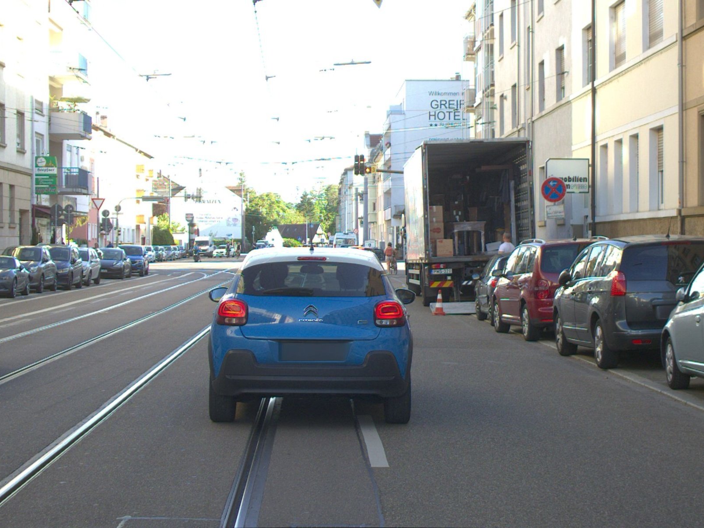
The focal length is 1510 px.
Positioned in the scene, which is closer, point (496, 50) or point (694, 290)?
point (694, 290)

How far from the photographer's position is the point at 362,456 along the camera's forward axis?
35.3 feet

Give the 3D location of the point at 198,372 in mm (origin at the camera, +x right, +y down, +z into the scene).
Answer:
(-1780, 1255, 17457)

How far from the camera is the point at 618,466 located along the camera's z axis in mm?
10410

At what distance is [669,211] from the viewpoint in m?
32.0

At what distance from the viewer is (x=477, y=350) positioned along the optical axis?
847 inches

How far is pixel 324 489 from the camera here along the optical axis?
9366 millimetres

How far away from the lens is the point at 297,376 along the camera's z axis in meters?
11.8

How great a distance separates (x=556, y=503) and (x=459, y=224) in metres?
34.6

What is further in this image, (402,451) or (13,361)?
(13,361)

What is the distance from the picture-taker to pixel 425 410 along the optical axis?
13.7 metres

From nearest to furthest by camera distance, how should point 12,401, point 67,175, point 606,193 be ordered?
point 12,401 → point 606,193 → point 67,175

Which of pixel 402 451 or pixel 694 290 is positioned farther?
pixel 694 290

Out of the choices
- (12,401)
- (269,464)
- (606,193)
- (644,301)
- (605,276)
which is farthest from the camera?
(606,193)

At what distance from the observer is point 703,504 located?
29.2ft

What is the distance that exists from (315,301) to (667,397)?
487 centimetres

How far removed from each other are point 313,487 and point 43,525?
2.00 metres

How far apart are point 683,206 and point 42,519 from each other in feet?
79.9

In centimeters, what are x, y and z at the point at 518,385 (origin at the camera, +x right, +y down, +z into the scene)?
(179, 130, 1623)

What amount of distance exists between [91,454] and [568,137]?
36114 millimetres

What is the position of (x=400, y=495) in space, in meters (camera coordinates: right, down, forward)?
(0.29, 1.38, 9.11)

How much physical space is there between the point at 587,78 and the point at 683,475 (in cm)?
3317

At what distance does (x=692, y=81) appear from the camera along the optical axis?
29987 mm
